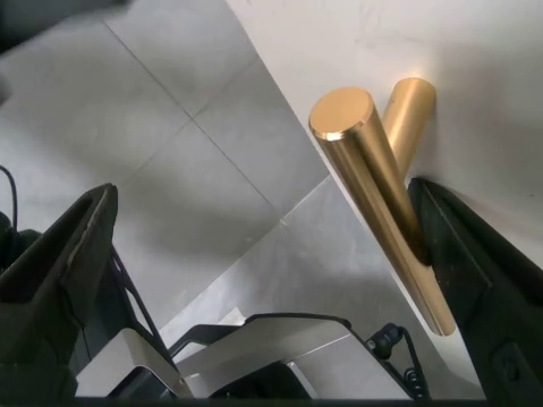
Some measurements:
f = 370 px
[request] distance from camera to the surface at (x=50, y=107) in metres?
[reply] 0.505 meters
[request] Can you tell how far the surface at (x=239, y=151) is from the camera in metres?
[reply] 0.704 meters
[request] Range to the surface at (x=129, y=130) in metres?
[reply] 0.581 meters
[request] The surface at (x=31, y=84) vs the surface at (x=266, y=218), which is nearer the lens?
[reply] the surface at (x=31, y=84)
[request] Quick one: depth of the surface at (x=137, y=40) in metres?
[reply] 0.505 meters
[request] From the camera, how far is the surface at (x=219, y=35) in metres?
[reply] 0.555 meters
